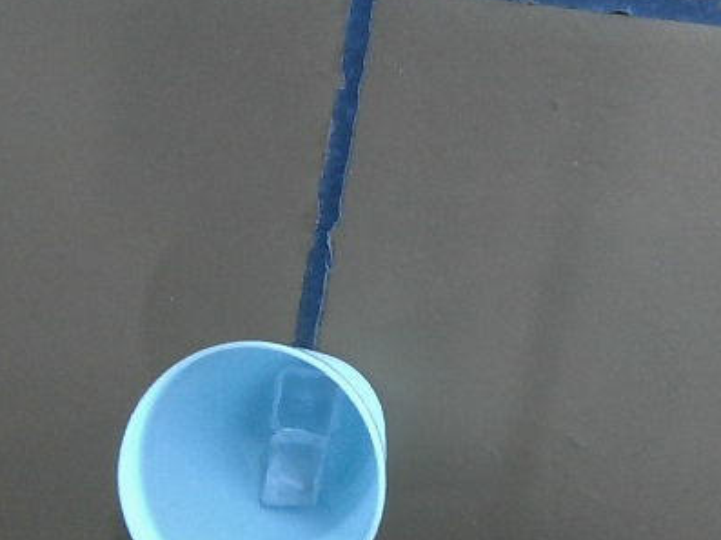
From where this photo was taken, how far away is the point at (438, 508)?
312 mm
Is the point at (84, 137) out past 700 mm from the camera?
No
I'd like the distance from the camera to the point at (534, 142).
309 mm
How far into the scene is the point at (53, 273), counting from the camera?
338 mm
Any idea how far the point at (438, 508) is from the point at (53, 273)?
175 mm
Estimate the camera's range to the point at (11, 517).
339 mm
